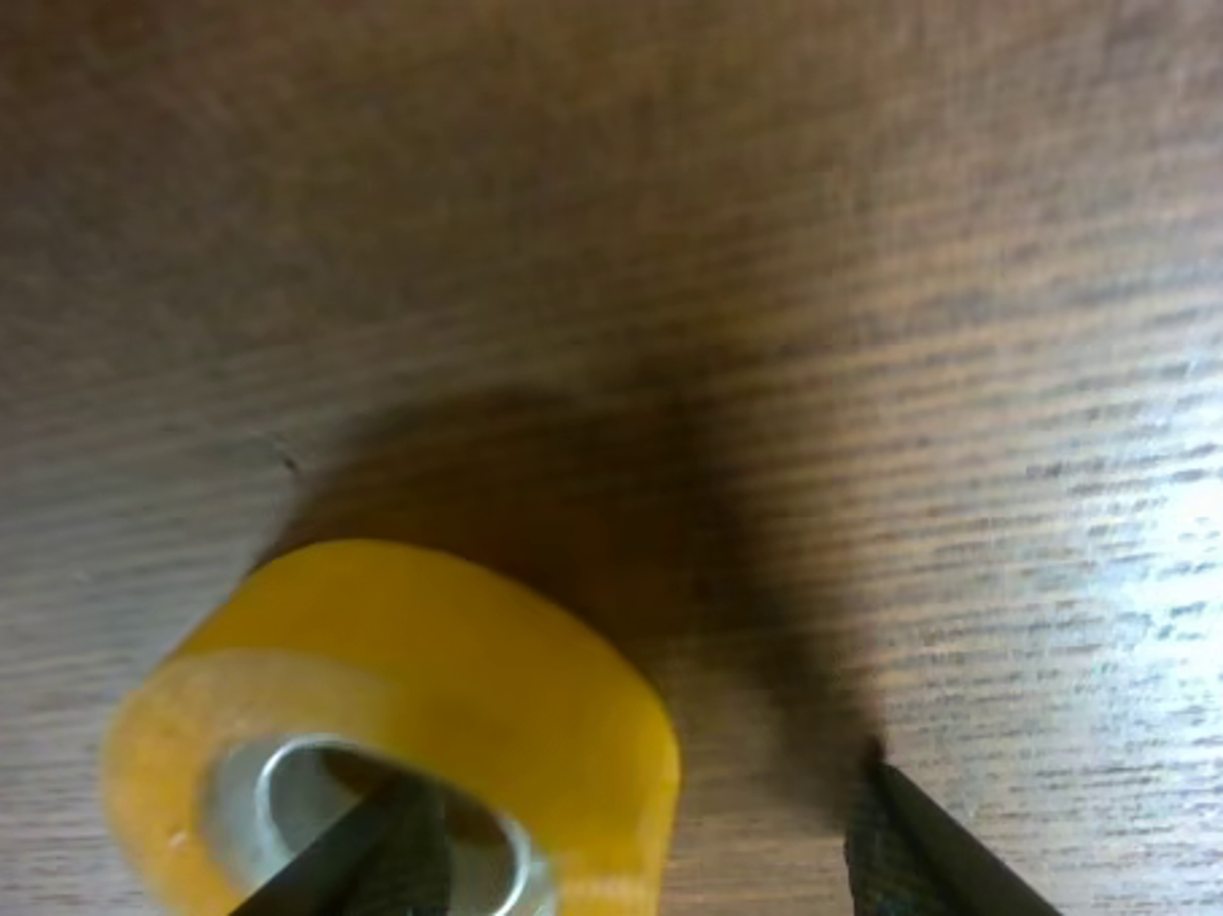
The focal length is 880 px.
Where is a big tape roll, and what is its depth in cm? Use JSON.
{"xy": [375, 658], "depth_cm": 7.8}
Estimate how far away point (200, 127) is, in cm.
7.5
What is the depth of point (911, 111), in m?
0.067
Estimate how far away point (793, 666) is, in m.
0.091
